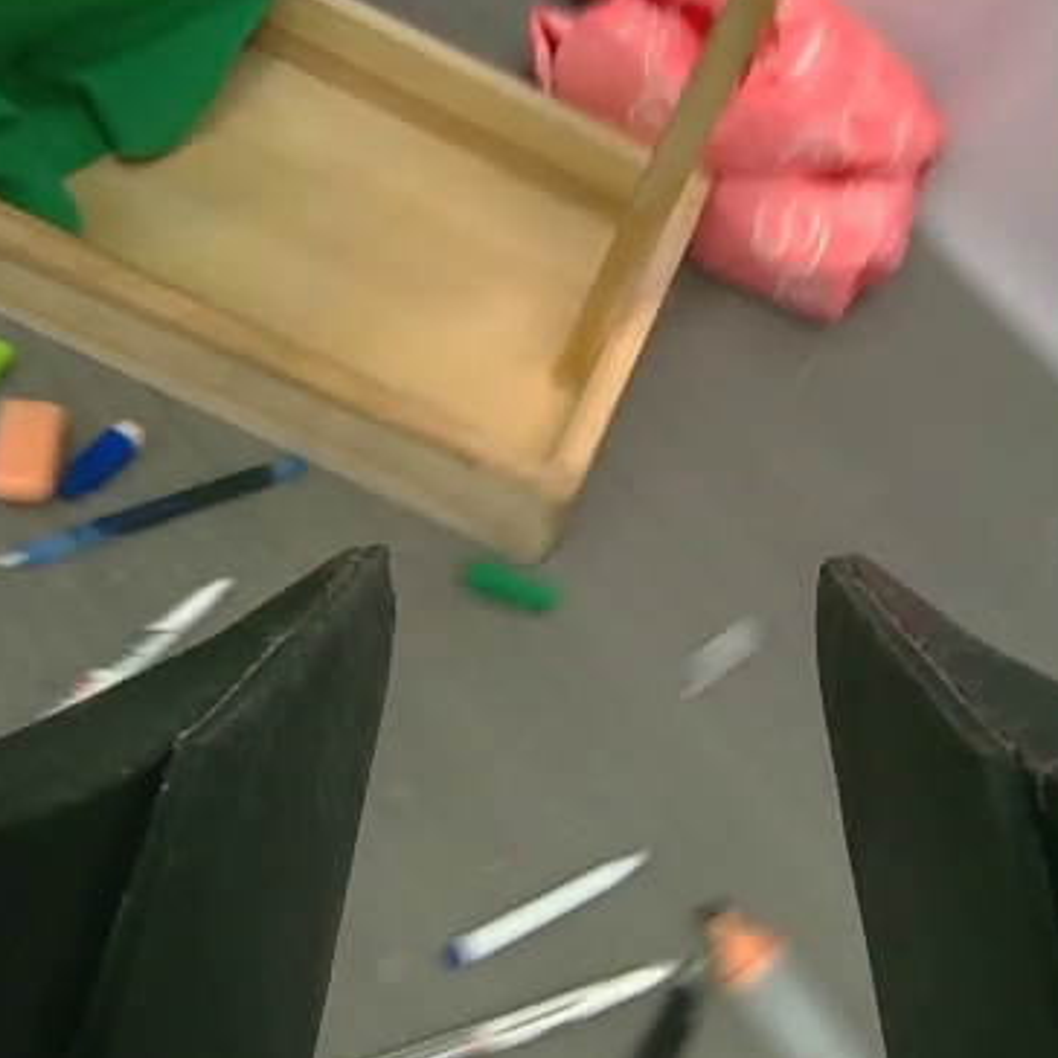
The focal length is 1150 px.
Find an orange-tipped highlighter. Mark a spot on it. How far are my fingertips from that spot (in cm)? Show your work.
Where the fingertips would meet: at (601, 574), depth: about 14.9 cm
Orange-tipped highlighter: at (780, 1004), depth: about 41.4 cm
Forward = object depth - fingertip depth = 41.4 - 14.9 = 26.5 cm
Right of the fingertips: about 6.1 cm
Down from the fingertips: about 18.9 cm
Total distance = sqrt(forward^2 + right^2 + down^2) = sqrt(26.5^2 + 6.1^2 + 18.9^2) = 33.1 cm
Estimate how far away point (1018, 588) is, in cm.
58.7
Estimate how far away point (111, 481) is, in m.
0.456
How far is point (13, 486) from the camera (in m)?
0.426
